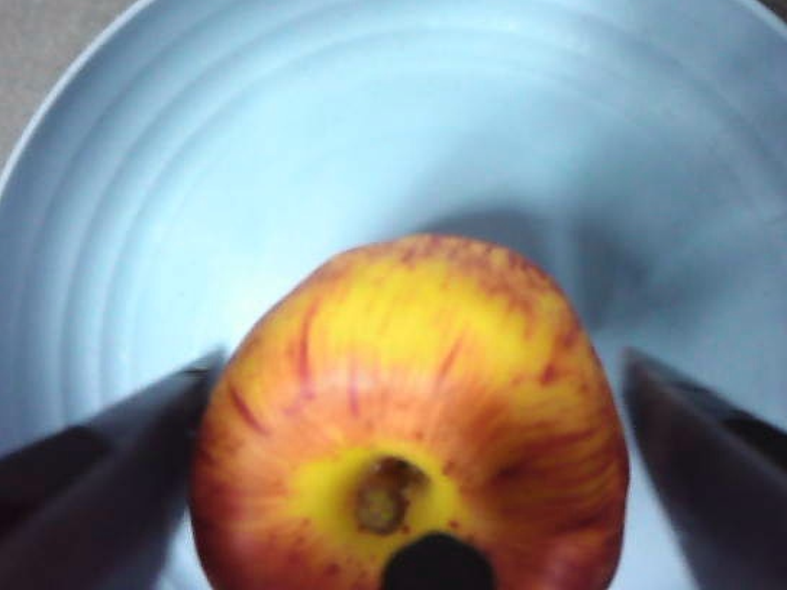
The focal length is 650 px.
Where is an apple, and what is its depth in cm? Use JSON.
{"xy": [421, 395], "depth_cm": 8.3}
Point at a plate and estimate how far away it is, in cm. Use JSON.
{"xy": [523, 76], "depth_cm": 14.4}
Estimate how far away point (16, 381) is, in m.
0.153
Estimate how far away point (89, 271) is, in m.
0.155
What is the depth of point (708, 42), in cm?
12.7
